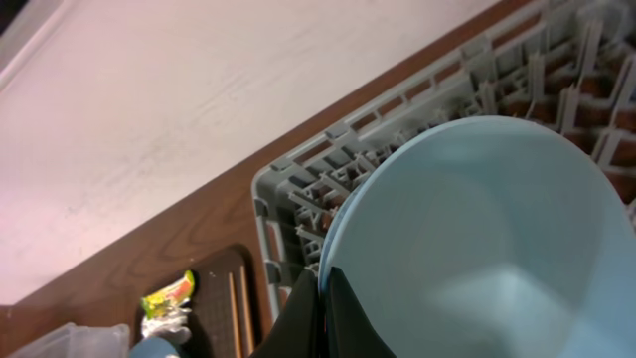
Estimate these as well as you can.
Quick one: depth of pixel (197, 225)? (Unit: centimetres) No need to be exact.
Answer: 66
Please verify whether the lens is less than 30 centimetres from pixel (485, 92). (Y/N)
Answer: N
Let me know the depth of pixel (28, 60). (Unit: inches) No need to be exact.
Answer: 16
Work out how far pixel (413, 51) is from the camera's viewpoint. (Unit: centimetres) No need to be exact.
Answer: 52
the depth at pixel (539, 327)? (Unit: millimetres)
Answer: 134
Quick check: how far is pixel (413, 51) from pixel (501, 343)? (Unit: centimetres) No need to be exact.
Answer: 48
